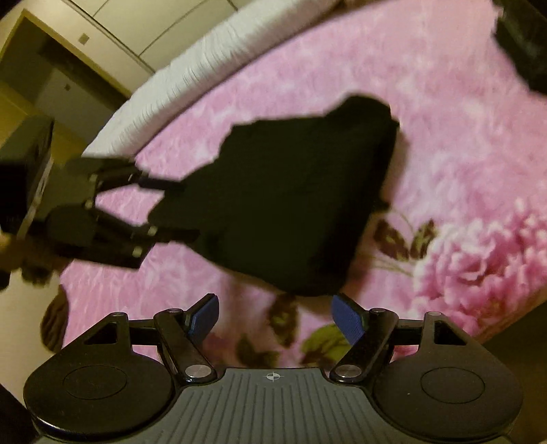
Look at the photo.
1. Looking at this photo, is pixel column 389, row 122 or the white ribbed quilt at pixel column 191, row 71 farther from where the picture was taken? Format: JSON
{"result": "white ribbed quilt at pixel column 191, row 71"}
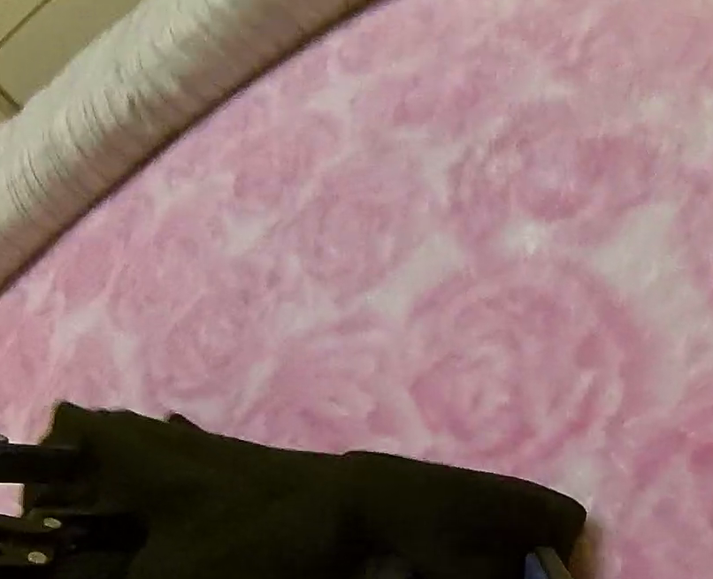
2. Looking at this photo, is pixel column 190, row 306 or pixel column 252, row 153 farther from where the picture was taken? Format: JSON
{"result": "pixel column 252, row 153"}
